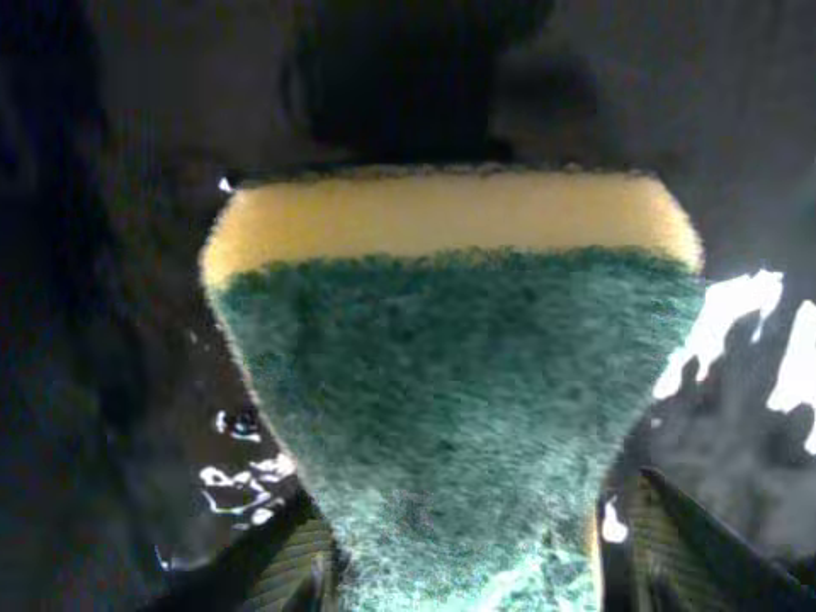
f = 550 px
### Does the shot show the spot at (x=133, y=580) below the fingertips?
Yes.

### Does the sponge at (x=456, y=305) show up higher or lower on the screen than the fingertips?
In the image, the sponge at (x=456, y=305) appears higher than the fingertips.

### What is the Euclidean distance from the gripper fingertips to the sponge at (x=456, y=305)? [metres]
My estimate: 0.054m.

